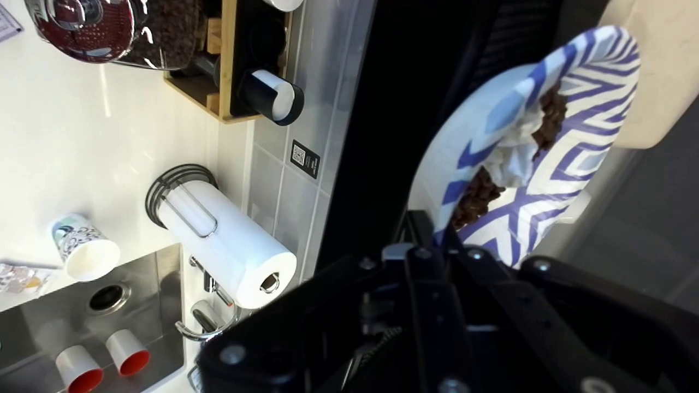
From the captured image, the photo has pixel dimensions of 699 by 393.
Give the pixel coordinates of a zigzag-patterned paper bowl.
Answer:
(586, 130)

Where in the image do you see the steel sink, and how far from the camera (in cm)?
(153, 289), 127.1 cm

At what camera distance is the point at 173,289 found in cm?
134.4

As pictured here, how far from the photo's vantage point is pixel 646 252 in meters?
0.428

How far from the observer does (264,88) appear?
62.9 centimetres

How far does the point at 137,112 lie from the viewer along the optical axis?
29.60 inches

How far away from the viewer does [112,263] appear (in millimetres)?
745

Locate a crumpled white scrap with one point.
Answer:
(514, 164)

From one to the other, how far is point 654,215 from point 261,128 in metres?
0.669

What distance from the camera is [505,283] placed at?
105 millimetres

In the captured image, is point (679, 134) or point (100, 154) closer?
point (679, 134)

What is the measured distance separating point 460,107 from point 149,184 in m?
0.841

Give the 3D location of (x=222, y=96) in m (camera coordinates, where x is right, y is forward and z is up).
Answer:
(-0.211, 0.650, 0.165)

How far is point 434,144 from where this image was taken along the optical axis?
0.533 feet

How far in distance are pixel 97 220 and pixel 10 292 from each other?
188mm

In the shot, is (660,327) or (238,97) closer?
(660,327)

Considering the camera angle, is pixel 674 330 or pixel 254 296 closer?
pixel 674 330

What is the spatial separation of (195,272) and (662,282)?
1.008 m

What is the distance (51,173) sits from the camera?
0.694 m

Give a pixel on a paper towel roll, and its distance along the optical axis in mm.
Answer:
[240, 262], 727 mm

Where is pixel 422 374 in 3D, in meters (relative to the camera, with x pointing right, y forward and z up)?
(0.012, 0.071, -0.031)
